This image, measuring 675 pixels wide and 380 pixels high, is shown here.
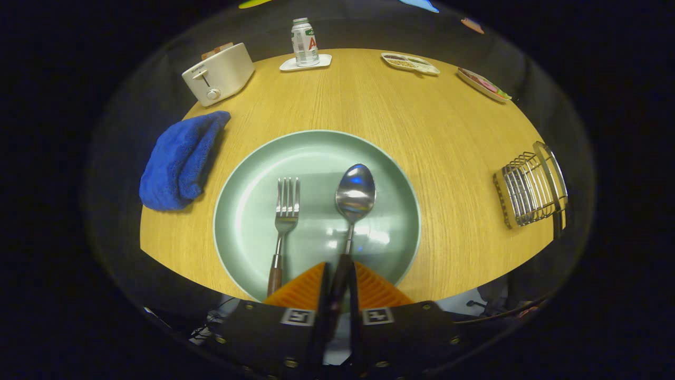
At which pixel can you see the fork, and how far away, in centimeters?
(283, 221), 15.4 centimeters

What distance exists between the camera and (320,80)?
272 mm

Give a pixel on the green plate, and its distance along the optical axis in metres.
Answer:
(253, 173), 0.168 metres

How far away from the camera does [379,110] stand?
9.15 inches

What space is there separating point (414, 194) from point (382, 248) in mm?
64

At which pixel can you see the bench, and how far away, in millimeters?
(422,121), 224 millimeters

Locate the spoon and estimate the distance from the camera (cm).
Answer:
(354, 201), 15.6 cm

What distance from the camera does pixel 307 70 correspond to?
0.292m

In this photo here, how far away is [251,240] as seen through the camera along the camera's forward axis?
14.9cm

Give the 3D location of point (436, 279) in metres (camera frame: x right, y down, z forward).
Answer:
(0.101, 0.107, 0.138)

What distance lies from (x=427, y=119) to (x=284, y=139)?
0.222m

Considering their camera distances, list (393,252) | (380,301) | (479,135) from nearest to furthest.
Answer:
(380,301)
(393,252)
(479,135)

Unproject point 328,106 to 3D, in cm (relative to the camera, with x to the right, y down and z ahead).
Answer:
(-2.1, -15.6, 23.4)

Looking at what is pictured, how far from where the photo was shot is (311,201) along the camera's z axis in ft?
0.544

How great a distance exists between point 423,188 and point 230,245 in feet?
0.729

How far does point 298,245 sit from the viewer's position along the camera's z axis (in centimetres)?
15.1

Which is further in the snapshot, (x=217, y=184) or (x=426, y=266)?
(x=217, y=184)

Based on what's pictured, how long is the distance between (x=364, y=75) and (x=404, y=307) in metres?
0.430

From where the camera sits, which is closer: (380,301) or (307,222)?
(380,301)

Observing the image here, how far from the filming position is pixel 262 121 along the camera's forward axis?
0.221m

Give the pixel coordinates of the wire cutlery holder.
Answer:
(530,187)

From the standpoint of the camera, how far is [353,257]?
0.145m
